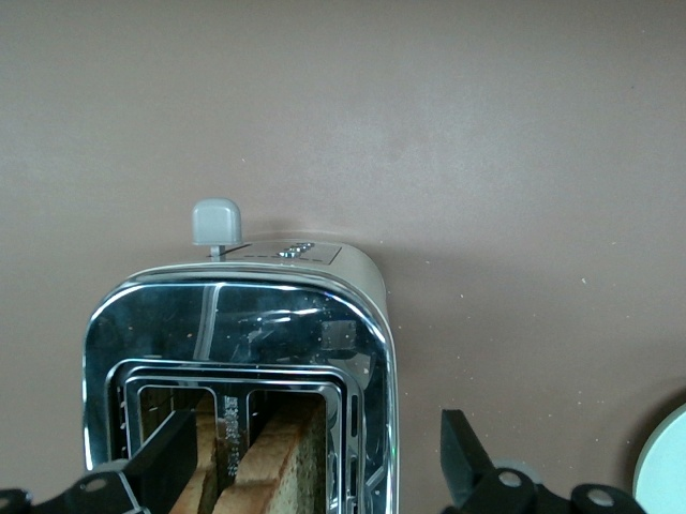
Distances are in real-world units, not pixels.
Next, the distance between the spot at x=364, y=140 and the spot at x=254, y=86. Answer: about 0.105 m
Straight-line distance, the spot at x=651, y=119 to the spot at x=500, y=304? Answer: about 0.195 m
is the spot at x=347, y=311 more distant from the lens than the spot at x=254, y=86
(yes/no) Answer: no
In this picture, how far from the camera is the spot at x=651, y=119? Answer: about 0.338 m
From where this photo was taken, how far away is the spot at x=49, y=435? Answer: about 0.404 m
